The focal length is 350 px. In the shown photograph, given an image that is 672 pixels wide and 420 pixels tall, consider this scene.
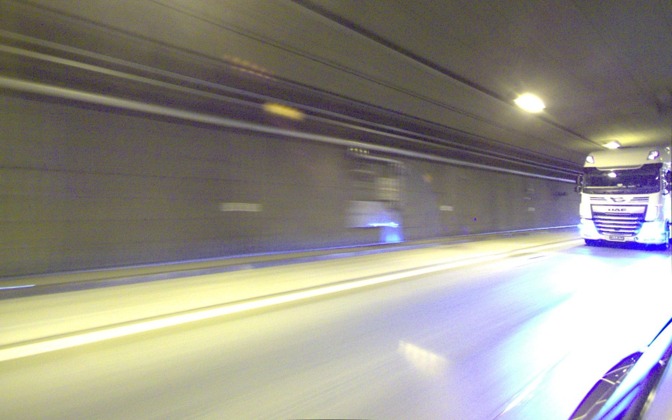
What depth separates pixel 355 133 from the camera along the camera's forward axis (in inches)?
483

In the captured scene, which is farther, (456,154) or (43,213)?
(456,154)

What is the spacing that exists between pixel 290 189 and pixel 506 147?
14901 mm

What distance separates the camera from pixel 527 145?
753 inches

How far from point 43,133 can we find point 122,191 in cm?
168

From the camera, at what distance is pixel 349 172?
39.4 feet

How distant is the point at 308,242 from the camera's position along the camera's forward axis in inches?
424

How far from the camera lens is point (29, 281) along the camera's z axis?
242 inches

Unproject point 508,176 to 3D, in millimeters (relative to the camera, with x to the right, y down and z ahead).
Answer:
(10268, -1668, 20187)

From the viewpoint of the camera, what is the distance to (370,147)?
486 inches

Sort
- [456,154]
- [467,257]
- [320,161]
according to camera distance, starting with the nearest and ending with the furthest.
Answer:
1. [467,257]
2. [320,161]
3. [456,154]

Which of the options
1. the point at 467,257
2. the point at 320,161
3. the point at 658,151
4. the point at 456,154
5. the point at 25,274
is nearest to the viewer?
the point at 25,274

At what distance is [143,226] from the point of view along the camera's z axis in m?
7.75

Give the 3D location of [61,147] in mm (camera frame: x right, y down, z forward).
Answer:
(-5320, -1114, 6833)

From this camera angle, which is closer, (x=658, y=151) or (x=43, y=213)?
(x=43, y=213)

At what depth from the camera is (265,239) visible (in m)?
9.78

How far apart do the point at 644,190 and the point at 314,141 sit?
1210 centimetres

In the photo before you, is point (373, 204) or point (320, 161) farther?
point (373, 204)

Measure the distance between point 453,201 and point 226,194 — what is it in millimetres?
11199

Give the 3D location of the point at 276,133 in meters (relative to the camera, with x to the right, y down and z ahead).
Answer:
(-1.56, -1.99, 9.89)

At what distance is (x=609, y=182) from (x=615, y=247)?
3.07 metres

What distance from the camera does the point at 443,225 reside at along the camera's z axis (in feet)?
51.4

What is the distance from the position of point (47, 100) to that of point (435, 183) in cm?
1337
